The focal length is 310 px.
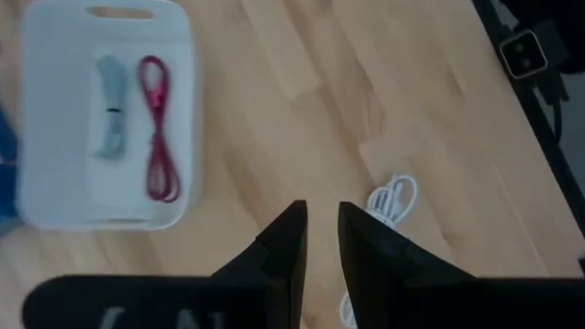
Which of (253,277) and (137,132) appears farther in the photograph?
(137,132)

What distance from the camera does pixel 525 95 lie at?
0.36 metres

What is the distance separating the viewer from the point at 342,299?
0.35 meters

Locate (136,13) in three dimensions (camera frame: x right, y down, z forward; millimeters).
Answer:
(-173, -168, 346)

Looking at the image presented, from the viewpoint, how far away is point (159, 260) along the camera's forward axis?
1.124ft

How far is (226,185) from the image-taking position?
13.61 inches

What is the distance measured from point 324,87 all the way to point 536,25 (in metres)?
0.25

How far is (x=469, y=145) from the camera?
0.36m

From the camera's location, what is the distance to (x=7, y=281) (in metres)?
0.34

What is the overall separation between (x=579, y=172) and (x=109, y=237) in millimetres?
548

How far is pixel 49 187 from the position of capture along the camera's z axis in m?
0.28

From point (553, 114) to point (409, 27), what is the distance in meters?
0.20

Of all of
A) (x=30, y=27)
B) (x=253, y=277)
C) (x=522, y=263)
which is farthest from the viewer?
(x=522, y=263)

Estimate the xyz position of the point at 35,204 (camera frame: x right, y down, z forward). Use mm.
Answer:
(-221, 34, 269)

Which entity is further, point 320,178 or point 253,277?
point 320,178

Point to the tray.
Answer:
(46, 102)

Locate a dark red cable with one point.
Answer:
(158, 132)

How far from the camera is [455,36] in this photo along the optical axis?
1.173ft

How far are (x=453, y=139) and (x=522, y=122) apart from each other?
8.9 cm

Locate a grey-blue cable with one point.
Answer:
[109, 123]
